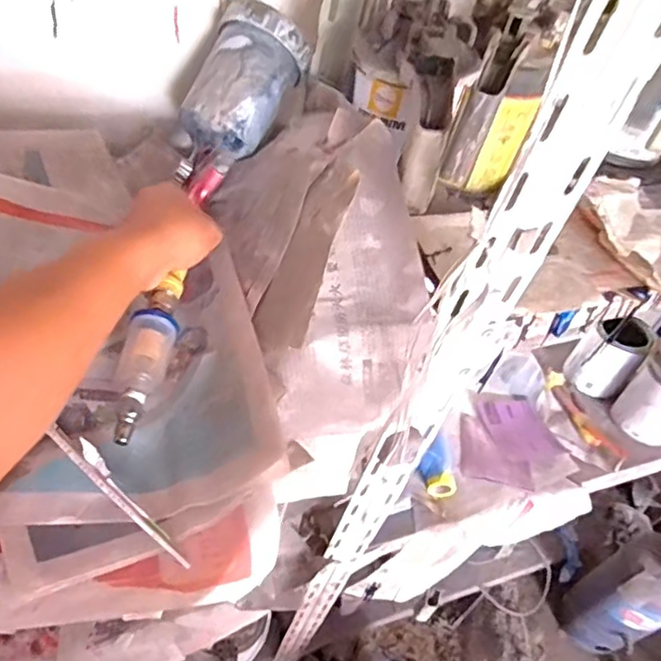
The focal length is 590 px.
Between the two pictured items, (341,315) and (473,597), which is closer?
(341,315)

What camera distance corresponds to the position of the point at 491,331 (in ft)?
1.743

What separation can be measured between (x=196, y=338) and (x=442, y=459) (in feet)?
1.945

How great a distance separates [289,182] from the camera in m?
0.552

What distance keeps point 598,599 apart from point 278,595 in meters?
0.870

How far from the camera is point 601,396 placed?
120.0 cm

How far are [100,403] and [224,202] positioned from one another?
260 mm

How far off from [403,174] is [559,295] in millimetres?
182

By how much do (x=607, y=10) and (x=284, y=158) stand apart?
0.302m

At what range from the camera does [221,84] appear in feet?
1.900

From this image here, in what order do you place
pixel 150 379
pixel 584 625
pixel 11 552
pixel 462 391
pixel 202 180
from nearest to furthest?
1. pixel 11 552
2. pixel 150 379
3. pixel 202 180
4. pixel 462 391
5. pixel 584 625

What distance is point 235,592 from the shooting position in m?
0.363

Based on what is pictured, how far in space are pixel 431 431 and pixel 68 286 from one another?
0.417 m

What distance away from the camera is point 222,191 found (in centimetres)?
60.6

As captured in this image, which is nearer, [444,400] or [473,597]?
[444,400]

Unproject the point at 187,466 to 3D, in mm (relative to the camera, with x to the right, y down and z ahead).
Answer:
(-104, 98, 408)

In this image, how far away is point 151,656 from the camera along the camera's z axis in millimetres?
786

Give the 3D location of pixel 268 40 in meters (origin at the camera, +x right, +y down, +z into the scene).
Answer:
(-0.064, -0.274, 0.589)

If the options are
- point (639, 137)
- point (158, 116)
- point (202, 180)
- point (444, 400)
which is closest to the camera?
point (202, 180)

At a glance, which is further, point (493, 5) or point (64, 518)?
point (493, 5)

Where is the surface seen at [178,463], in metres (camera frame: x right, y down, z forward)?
(-0.111, 0.096, 0.409)

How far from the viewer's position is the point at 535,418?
3.705 ft

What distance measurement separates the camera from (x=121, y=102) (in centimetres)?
65.2
